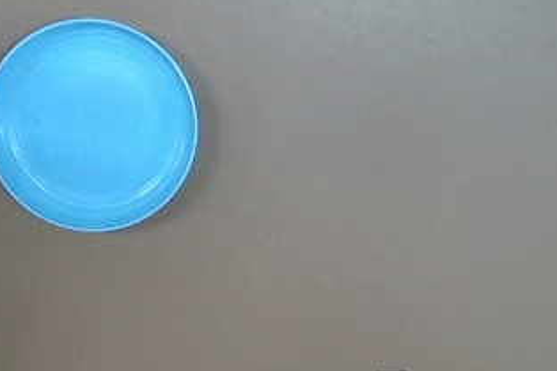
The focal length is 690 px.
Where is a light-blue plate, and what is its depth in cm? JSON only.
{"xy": [91, 116], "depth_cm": 64.3}
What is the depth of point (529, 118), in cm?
64.8
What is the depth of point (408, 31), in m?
0.636
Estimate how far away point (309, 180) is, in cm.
66.0
